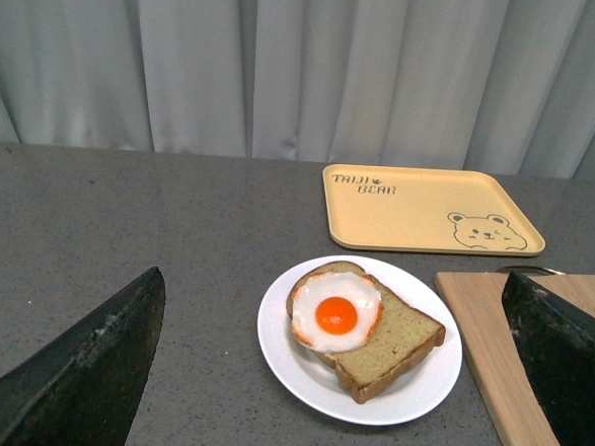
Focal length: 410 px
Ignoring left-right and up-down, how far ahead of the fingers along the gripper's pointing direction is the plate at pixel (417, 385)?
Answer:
15.7 cm
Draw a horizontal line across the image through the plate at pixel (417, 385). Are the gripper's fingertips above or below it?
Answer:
Above
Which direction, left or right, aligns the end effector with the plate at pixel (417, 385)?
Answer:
Right
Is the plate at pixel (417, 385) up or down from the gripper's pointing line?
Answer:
Down
